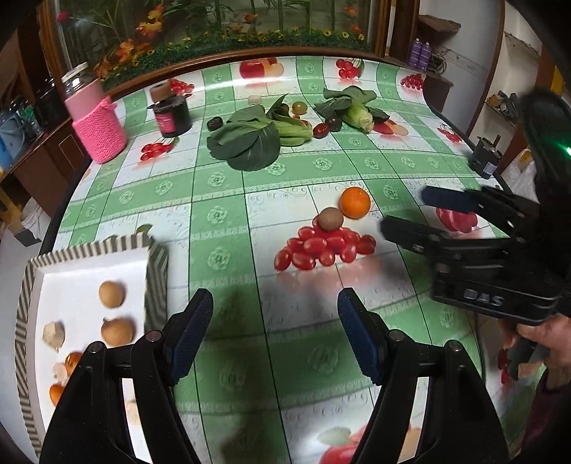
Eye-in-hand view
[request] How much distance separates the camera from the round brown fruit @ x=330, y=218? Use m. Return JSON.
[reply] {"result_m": 0.188}
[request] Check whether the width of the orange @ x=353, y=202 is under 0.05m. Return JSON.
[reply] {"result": true}
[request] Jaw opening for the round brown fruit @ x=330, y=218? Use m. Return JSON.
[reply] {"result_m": 0.023}
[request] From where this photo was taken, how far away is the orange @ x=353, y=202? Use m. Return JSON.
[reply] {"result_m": 0.191}
